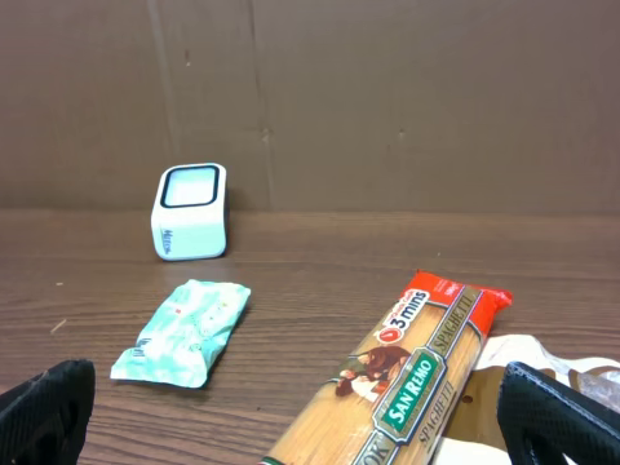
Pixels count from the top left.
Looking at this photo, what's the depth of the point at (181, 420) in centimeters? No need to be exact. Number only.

31

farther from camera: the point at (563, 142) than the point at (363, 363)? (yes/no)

yes

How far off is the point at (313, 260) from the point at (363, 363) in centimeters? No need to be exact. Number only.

22

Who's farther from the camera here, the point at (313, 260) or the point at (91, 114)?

point at (91, 114)

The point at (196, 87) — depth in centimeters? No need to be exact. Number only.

60

